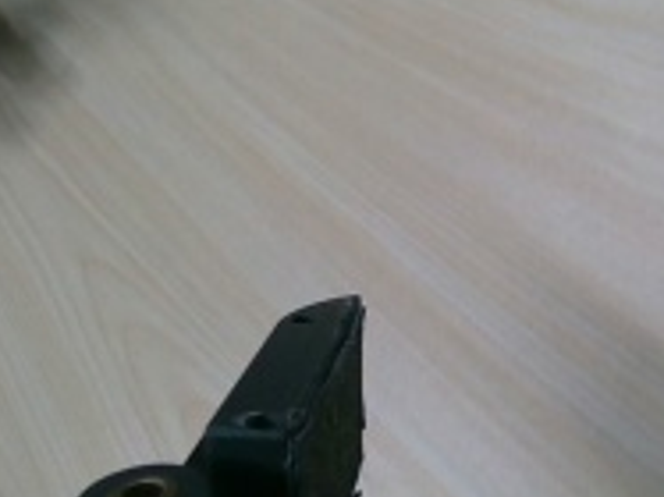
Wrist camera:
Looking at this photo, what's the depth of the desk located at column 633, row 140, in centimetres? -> About 17.9 centimetres.
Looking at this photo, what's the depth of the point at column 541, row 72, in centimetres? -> About 20.5 centimetres.
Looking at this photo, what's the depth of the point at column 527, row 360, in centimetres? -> About 16.9 centimetres.
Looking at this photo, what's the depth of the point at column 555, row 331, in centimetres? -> About 16.8 centimetres.
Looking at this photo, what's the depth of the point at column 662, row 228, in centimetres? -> About 16.4 centimetres.
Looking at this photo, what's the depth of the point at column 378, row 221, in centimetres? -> About 21.5 centimetres.
